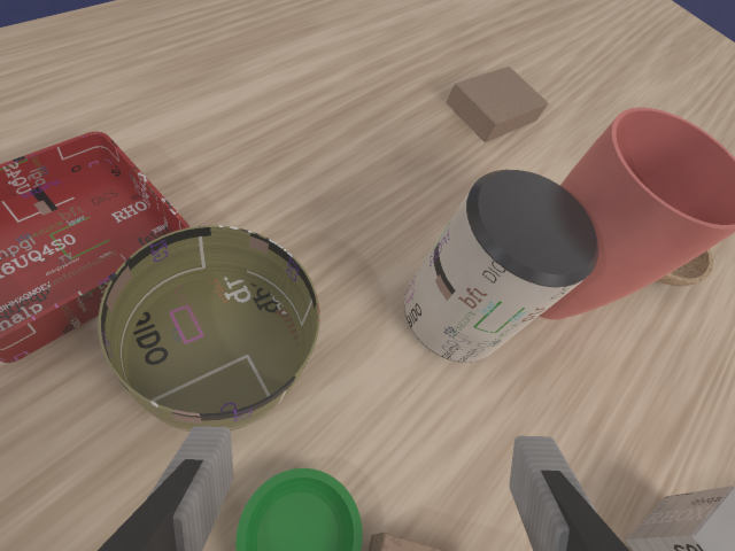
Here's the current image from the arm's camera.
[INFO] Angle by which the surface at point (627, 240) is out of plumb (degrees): 1 deg
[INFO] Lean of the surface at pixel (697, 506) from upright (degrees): 0 deg
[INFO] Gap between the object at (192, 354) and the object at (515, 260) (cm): 6.8 centimetres
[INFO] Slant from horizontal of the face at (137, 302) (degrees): 84 deg
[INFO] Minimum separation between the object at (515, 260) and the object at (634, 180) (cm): 0.5 centimetres
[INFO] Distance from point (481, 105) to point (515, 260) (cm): 25.4 centimetres
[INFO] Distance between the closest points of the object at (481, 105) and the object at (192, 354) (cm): 25.0 centimetres
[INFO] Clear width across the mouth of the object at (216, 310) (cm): 10.2 centimetres
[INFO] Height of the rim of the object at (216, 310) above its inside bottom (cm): 4.9 centimetres
